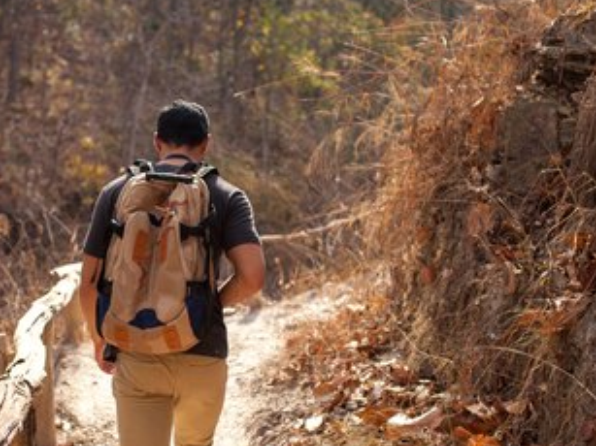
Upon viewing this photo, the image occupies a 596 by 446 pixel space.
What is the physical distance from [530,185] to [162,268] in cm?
274

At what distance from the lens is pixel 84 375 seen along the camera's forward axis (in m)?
7.73

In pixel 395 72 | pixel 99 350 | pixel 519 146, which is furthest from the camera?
pixel 395 72

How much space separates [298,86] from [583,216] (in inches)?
687

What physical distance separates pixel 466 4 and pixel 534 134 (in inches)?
58.3

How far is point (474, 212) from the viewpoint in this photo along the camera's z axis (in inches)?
226

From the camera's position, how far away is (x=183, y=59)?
26.1 m

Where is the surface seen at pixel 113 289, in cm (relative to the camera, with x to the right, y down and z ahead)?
(-65, 24, 355)

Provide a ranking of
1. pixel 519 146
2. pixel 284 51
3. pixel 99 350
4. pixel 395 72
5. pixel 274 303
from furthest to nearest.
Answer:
1. pixel 284 51
2. pixel 274 303
3. pixel 395 72
4. pixel 519 146
5. pixel 99 350

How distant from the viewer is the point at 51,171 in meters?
21.0

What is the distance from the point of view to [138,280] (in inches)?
138

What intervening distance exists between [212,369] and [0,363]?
6.22 feet

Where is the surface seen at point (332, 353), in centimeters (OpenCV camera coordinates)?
(23, 88, 685)

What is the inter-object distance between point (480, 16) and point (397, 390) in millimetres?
2512

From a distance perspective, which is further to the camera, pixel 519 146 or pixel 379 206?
pixel 379 206

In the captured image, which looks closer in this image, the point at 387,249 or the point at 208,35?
the point at 387,249

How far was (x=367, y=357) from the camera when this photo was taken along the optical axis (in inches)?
251

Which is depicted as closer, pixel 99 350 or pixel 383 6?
pixel 99 350

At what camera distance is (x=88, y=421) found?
265 inches

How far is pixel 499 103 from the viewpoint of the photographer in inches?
236

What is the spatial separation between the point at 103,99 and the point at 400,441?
20.6 m

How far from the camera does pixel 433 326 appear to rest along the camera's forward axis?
5735 millimetres

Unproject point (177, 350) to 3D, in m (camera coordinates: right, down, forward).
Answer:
(-0.42, 0.45, 3.52)
